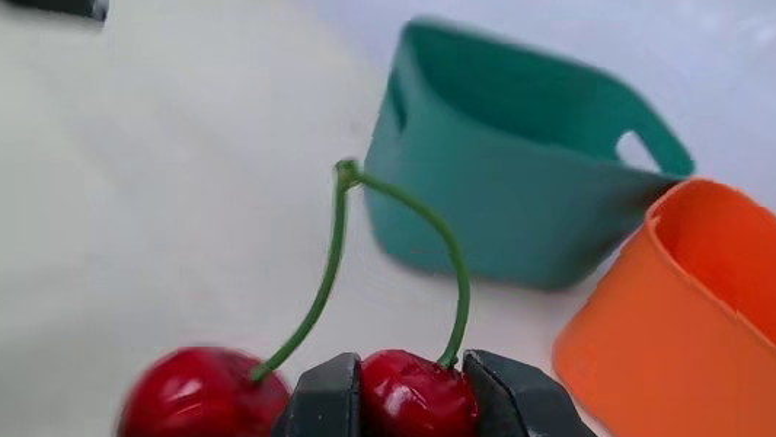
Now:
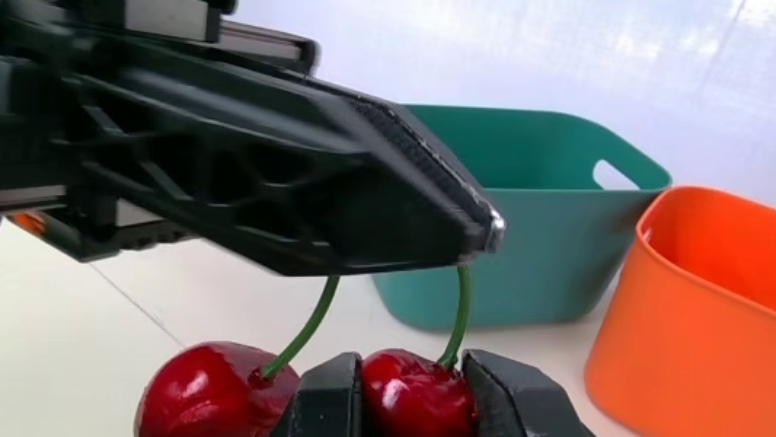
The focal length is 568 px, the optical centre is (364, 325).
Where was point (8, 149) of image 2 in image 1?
moved
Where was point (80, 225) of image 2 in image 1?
moved
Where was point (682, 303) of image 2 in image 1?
[670, 301]
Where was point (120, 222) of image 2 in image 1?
moved
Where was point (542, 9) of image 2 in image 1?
out of view
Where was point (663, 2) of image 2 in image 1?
out of view
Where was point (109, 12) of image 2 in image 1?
out of view
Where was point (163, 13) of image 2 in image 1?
out of view
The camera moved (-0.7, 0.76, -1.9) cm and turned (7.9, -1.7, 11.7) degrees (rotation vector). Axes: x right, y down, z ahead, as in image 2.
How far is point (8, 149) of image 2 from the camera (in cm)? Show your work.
Same point in image 1: it moved, so can't triangulate
Depth ≈ 9.1 cm
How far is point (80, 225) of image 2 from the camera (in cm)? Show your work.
Same point in image 1: it moved, so can't triangulate
Depth ≈ 10.6 cm
